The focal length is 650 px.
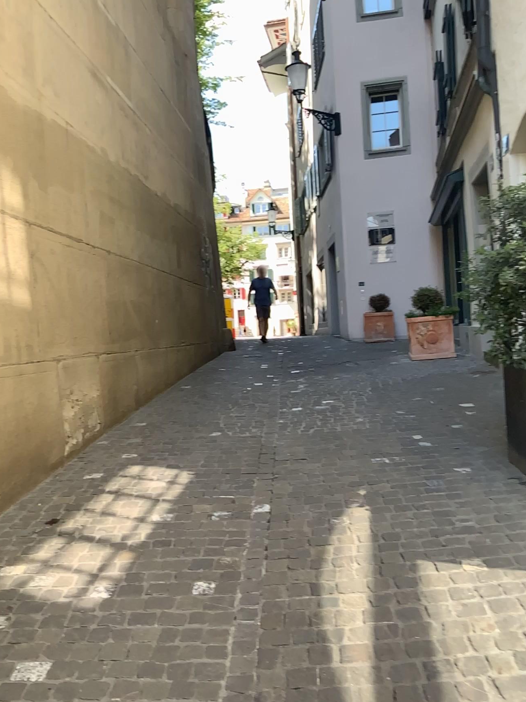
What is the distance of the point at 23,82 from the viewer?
13.9ft

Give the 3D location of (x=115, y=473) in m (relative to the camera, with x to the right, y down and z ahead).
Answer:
(-0.94, 0.77, 4.15)

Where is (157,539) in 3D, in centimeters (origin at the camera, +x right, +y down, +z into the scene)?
(-50, 90, 312)

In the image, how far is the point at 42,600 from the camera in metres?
2.59

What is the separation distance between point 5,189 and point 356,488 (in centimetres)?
270

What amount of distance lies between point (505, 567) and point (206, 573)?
1.21 metres

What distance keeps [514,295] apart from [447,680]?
6.73 feet

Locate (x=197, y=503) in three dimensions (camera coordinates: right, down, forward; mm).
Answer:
(-358, 832, 3586)

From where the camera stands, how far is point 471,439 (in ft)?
14.5

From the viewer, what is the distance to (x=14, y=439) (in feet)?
12.4

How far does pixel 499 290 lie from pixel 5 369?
2781 mm

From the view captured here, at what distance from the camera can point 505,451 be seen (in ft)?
13.5

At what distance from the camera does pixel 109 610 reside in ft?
8.22

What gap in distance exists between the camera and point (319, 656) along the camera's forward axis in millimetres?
2152

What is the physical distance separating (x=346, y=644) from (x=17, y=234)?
9.96 ft

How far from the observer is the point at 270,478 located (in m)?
3.94

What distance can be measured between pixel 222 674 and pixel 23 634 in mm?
766

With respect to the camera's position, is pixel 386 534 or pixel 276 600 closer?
pixel 276 600

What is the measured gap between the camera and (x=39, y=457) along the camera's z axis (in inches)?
162
